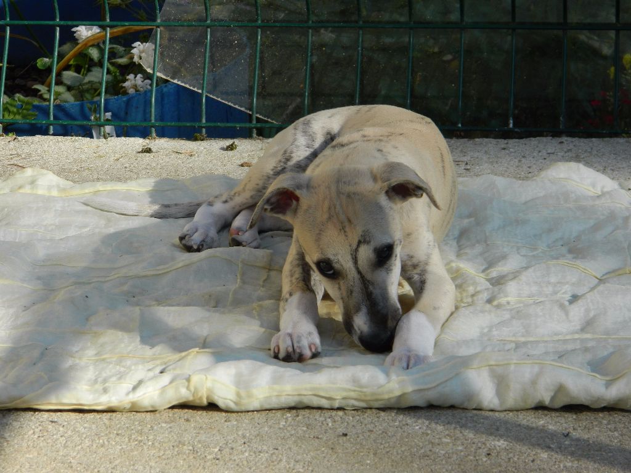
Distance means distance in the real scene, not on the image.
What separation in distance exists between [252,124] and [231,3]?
117 cm

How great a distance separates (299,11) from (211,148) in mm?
1563

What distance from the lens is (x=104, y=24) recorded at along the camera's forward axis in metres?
6.71

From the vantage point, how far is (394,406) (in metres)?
2.70

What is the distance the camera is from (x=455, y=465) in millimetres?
2309

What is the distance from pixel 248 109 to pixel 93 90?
174 centimetres

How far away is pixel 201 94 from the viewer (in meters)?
6.80

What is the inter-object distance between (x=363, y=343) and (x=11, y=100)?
207 inches

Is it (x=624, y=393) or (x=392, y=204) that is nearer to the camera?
(x=624, y=393)

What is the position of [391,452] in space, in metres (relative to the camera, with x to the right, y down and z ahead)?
(0.24, 0.69, 2.40)

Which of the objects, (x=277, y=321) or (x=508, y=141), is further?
(x=508, y=141)

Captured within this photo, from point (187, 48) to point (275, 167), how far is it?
2810 millimetres

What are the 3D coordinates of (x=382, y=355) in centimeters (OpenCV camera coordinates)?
(27, 48, 303)

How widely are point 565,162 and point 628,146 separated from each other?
4.43ft

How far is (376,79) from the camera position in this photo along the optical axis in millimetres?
6977

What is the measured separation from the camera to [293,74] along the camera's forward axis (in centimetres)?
702

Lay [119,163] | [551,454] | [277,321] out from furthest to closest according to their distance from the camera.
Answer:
[119,163]
[277,321]
[551,454]

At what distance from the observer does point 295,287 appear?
3.41m

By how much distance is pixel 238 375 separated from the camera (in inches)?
109

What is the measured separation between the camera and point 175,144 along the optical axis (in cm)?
661

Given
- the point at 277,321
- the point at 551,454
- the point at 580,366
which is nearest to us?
the point at 551,454

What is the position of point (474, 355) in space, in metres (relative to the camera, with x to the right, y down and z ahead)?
(0.58, 0.44, 2.77)

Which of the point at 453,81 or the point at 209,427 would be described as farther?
the point at 453,81
